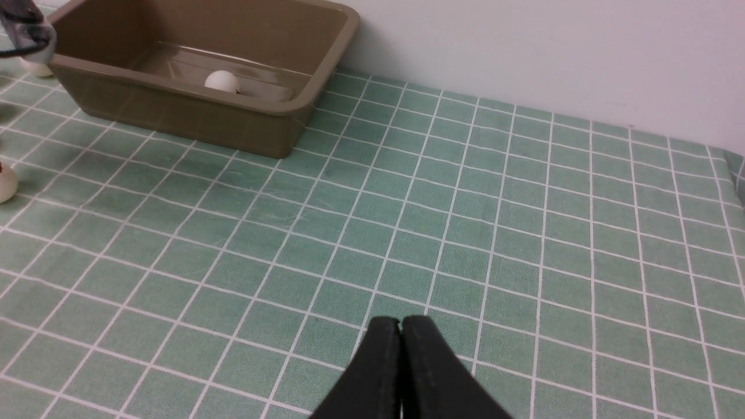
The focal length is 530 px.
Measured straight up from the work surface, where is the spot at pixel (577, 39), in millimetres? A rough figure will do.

Around 102 mm

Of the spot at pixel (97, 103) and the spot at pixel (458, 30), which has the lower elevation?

The spot at pixel (97, 103)

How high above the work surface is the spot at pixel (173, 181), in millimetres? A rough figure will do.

Around 0 mm

